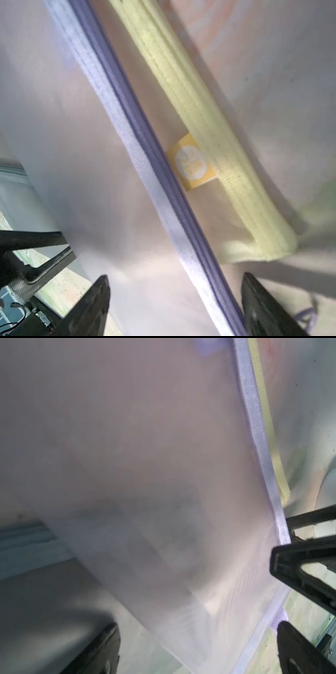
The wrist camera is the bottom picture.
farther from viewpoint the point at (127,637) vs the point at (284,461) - The point at (284,461).
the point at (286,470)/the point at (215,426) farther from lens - The point at (286,470).
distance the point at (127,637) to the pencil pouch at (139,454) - 3 inches.
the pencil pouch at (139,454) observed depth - 3 inches.
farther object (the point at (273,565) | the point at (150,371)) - The point at (273,565).
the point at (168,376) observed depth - 3 inches.
